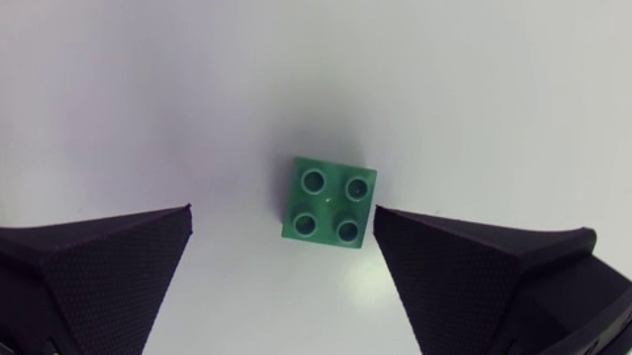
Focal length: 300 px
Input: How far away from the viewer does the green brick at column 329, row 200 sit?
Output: 11.6cm
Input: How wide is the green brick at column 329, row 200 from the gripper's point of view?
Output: 3.3cm
